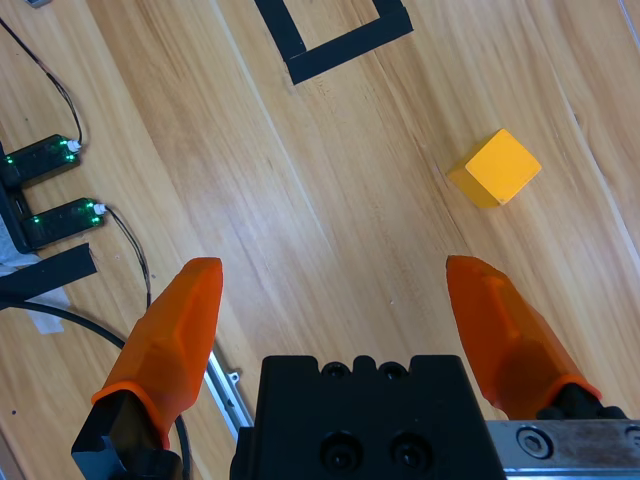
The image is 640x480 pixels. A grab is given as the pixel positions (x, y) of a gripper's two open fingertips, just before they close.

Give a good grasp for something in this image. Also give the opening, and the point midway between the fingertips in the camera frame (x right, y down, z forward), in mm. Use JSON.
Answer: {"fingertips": [[456, 144], [513, 202]], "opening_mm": 62, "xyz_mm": [125, -56, 294]}

